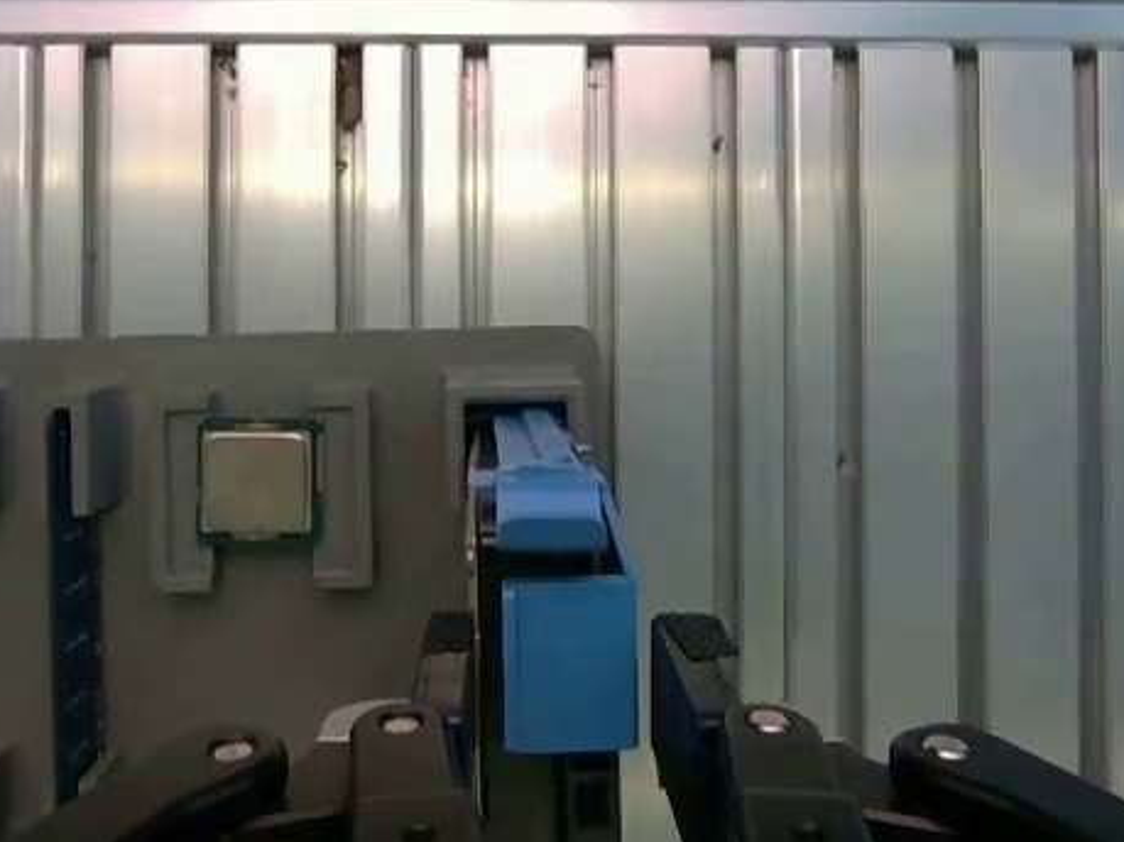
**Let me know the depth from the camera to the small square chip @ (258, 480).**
28.4 cm

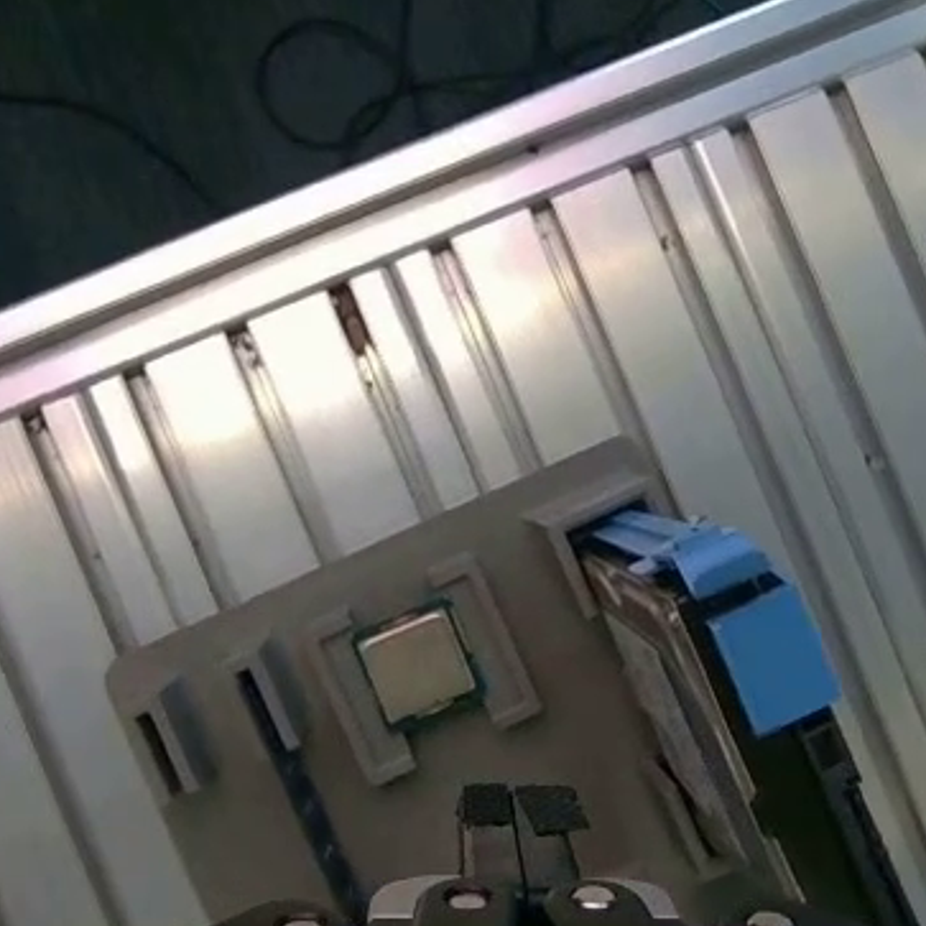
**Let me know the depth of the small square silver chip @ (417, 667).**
34.5 cm

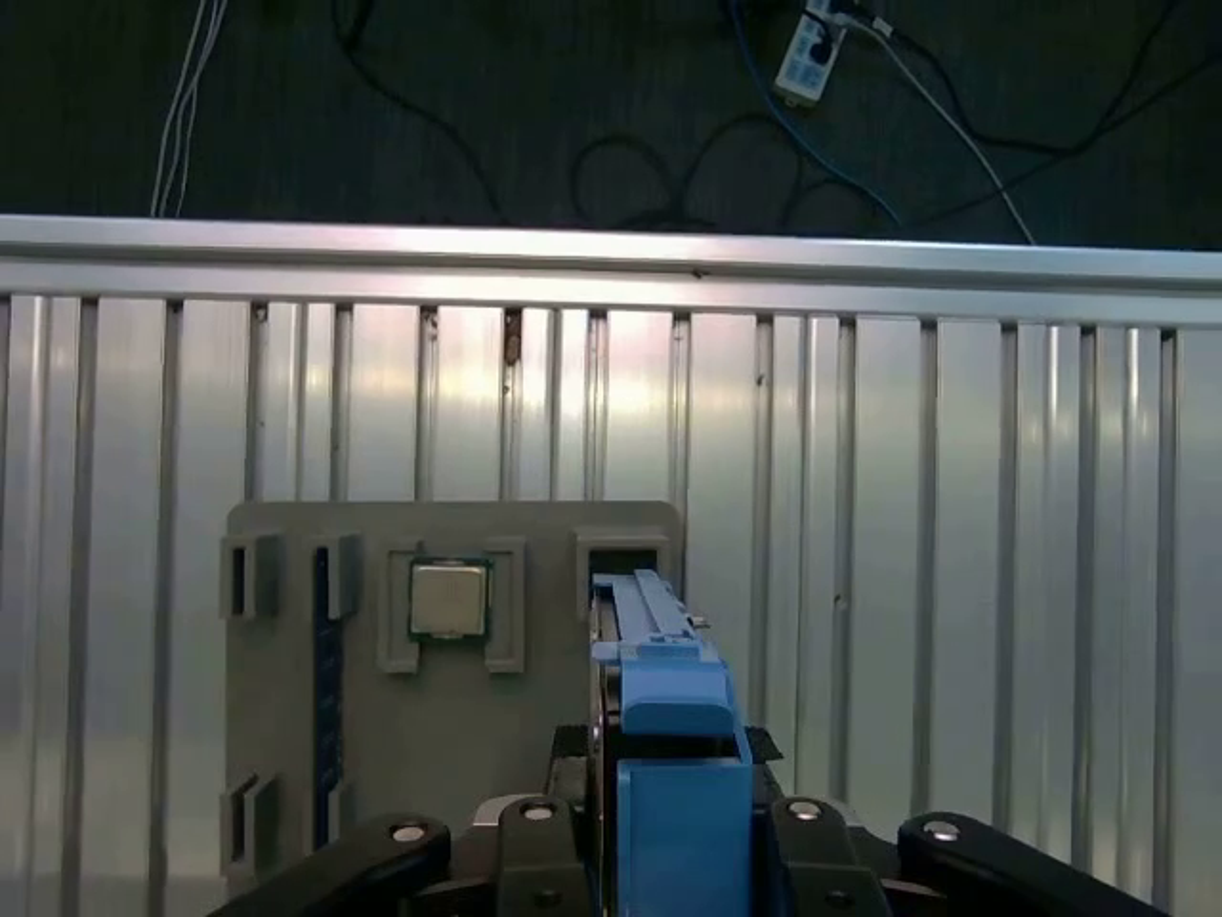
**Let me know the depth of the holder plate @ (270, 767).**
34.4 cm

